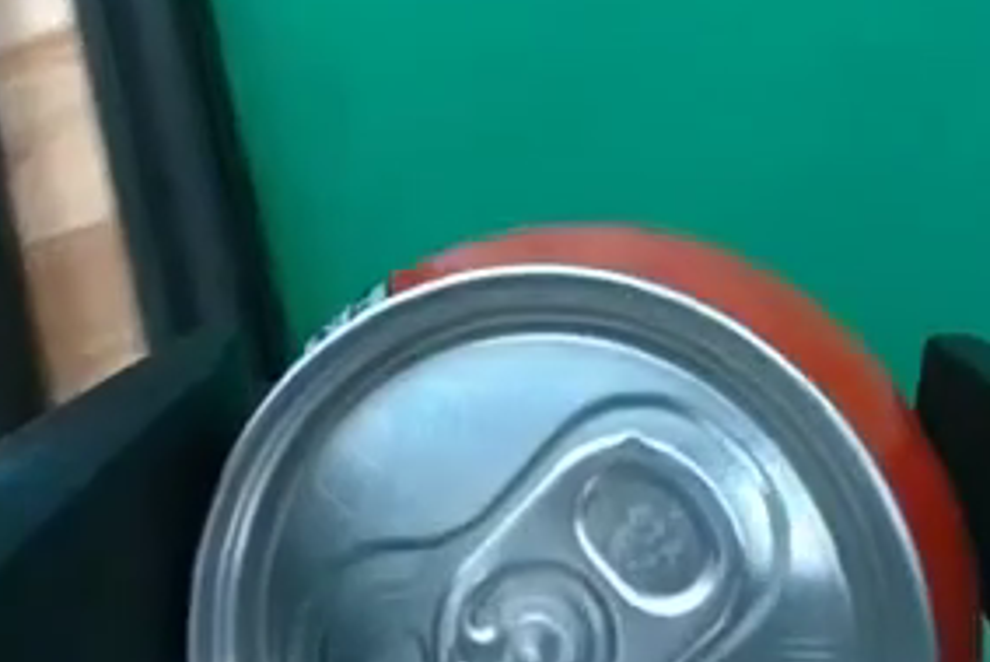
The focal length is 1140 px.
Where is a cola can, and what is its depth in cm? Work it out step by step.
Pixel: (585, 576)
Opposite edges: (215, 513), (956, 513)
Apparent size = 956 - 215 = 741 px
Physical size ~ 5.5 cm
Distance = focal length * physical size / apparent size = 1140 * 5.5 / 741 = 8.5 cm
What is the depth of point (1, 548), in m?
0.06
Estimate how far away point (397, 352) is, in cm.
8.4
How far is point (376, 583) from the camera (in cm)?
8.2
